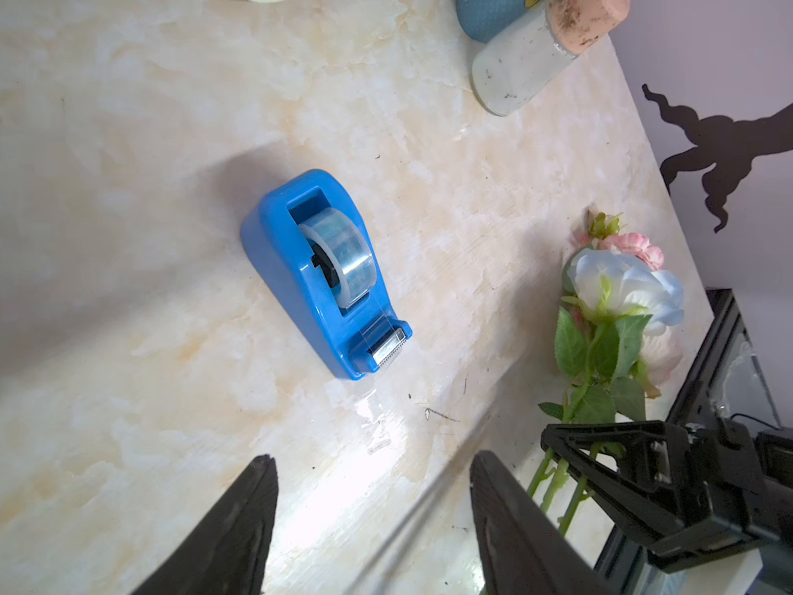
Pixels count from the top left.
lateral and vertical end effector move to the tape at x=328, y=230 (millimeters): left by 22, then up by 35
the blue dispenser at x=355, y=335 lateral offset from jaws (millimeters): left by 10
fingers to the bouquet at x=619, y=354 forward along the tool axis (millimeters): 153
side offset from the jaws to the bouquet (millimeters): right by 200
